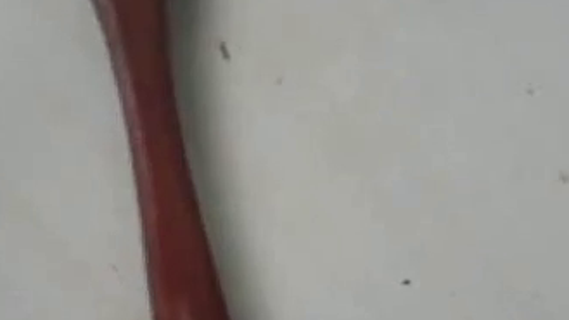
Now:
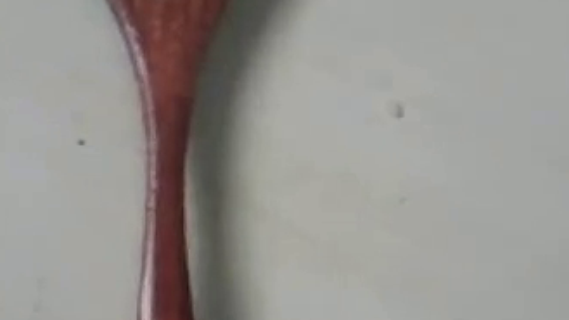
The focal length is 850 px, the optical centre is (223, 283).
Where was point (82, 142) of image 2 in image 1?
[406, 281]
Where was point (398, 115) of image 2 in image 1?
out of view
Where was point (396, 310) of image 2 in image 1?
out of view
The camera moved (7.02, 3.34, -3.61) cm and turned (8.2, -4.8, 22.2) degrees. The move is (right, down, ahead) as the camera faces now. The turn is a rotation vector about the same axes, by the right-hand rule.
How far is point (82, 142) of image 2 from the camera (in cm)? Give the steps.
In image 1: (406, 281)
Lens distortion: small
Corrected for the turn = (406, 281) rotated by (-8.2, 4.8, -22.2) degrees = (490, 317)
Parallax in x = 490 − 82 = 408 px
Pixels from centre = 490 − 223 = 267 px
Depth = (focal length × move right − pixels from centre × move ahead) ÷ parallax = (850 × 7.02 − 267 × (-3.61)) ÷ 408 = (5967 − (-963.87)) ÷ 408 = 6930.87 ÷ 408 = 17.0 cm
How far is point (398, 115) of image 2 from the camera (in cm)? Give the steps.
In image 1: out of view, so can't triangulate
Estimated depth ≈ 17.7 cm
